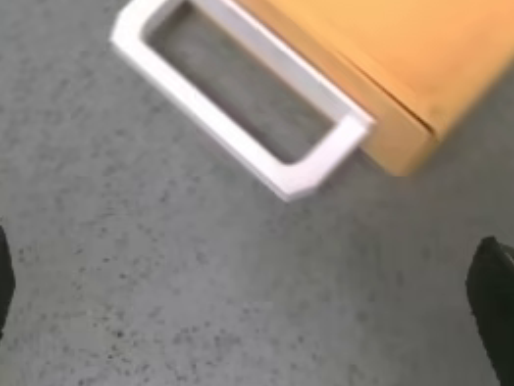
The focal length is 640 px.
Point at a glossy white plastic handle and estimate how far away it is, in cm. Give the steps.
Location: (295, 179)
Edges: (196, 123), (272, 35)
Size in pixels = sqrt((272 - 196)^2 + (123 - 35)^2) = 116 px
True size: about 6.1 cm
Depth = focal length * true size / size in pixels = 640 * 6.1 / 116 = 33.7 cm
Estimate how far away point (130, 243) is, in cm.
38.0
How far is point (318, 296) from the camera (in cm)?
36.7
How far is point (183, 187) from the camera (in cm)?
38.2
